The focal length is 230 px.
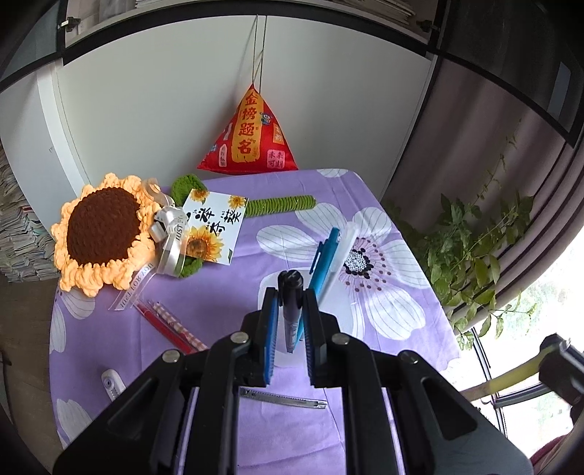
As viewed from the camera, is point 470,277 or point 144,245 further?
point 470,277

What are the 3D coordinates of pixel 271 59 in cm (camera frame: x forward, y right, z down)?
(38.6, -5.0, -40.4)

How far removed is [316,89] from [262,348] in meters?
0.583

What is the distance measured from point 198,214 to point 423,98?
29.90 inches

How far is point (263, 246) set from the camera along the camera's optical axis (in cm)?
29.9

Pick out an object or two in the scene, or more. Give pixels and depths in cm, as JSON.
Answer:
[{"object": "translucent holder", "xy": [339, 263], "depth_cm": 15.9}, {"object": "dark marker", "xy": [291, 307], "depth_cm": 11.7}]

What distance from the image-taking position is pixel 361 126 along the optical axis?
60.0 centimetres

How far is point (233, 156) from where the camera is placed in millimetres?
422

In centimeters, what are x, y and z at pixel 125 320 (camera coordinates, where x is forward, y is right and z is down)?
(20.4, -20.6, 10.0)

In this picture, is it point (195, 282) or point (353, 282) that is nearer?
point (195, 282)

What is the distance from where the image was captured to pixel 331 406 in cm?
18.3

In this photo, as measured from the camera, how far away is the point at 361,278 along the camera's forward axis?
0.948ft

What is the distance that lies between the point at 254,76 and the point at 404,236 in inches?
23.11

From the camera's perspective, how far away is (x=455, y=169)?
56.6 cm

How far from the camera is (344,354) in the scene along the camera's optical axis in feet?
0.226

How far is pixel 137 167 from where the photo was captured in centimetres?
47.4

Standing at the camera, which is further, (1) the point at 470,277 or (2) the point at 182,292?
(1) the point at 470,277

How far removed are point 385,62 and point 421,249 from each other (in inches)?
20.48
